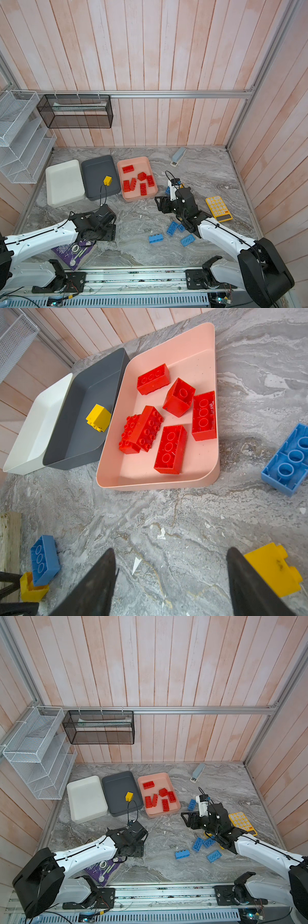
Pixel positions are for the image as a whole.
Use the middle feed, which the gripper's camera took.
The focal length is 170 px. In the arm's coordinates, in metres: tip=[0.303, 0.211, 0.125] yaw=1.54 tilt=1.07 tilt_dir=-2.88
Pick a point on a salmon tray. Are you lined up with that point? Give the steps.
Salmon tray: pixel (163, 485)
Spot straight below the gripper: (218, 561)
Gap right in the picture ≈ -0.049 m
Gap up in the picture ≈ 0.079 m
Picture right, in the arm's axes = (cos(yaw), sin(yaw)) = (cos(1.54), sin(1.54)) = (0.031, 1.000)
Picture up, in the arm's axes = (-sin(yaw), cos(yaw)) = (-1.000, 0.031)
Move = gap right * picture right + gap up * picture up = -0.049 * (0.031, 1.000) + 0.079 * (-1.000, 0.031) = (-0.081, -0.047) m
New position = tip + move = (0.303, 0.211) + (-0.081, -0.047) = (0.222, 0.164) m
Length of the move = sqrt((-0.081)^2 + (-0.047)^2) = 0.094 m
Lined up (within 0.02 m)? 0.094 >= 0.02, so no
